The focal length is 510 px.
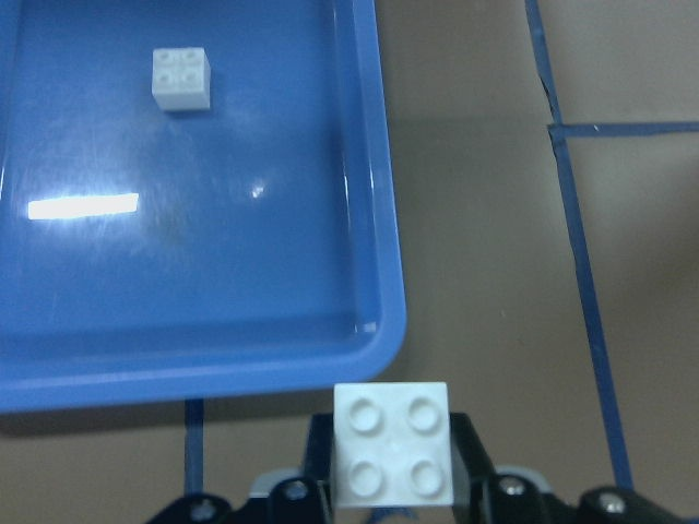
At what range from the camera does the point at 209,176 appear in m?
0.323

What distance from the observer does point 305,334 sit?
0.299 meters

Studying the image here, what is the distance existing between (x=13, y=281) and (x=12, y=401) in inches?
3.14

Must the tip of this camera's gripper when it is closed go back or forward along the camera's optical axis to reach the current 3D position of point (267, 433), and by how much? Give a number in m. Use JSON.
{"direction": "forward", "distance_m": 0.124}

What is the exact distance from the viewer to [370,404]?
14.3 cm

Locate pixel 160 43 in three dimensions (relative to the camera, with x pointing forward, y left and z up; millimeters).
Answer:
(348, 131, 150)

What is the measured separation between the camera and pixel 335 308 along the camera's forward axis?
0.998 ft

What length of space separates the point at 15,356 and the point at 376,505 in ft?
0.821

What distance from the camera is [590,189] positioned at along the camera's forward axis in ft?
1.098

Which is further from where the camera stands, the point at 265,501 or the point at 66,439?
the point at 66,439

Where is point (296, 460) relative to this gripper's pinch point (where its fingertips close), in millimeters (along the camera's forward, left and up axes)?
(121, 42, -52)

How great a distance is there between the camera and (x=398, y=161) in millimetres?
333

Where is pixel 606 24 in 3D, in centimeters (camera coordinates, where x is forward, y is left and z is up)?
(37.0, -18.6, 17.4)

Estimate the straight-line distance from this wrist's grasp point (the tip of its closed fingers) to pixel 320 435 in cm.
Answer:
2.9

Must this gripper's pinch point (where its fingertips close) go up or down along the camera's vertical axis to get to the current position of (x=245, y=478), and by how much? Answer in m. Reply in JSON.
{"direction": "down", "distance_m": 0.061}

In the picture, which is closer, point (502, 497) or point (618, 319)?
point (502, 497)

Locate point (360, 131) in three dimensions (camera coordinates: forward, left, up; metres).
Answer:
(0.308, -0.006, 0.079)

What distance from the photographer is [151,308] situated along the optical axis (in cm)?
30.0

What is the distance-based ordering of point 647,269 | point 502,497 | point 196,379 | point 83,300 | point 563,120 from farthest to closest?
point 563,120
point 647,269
point 83,300
point 196,379
point 502,497

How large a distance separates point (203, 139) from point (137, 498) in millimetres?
216

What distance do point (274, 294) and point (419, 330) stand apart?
9.0 cm

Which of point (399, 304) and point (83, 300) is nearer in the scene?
point (399, 304)

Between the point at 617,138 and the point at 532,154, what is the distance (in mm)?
62

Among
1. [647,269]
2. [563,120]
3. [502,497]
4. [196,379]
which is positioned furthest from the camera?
[563,120]

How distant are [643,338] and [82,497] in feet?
1.095

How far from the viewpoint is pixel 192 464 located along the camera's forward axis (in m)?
0.278

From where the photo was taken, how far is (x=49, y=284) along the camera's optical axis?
0.987 feet
